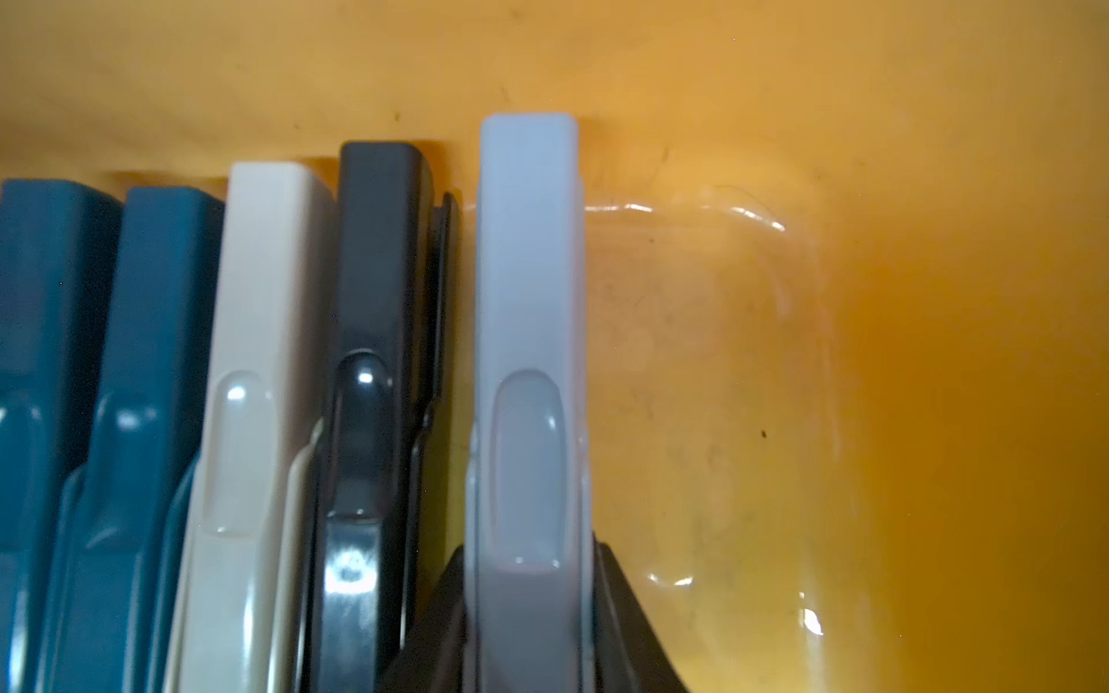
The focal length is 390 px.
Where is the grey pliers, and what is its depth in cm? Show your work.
Position in the image: (527, 335)
Endpoints: (474, 403), (585, 403)
Apparent size = 585 - 474 = 111 px
Actual size ≈ 2.5 cm
Depth = focal length × actual size / apparent size = 390 × 2.5 / 111 = 8.8 cm
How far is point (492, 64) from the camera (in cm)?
9.1
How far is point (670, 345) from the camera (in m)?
0.128
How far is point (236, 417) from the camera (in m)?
0.093
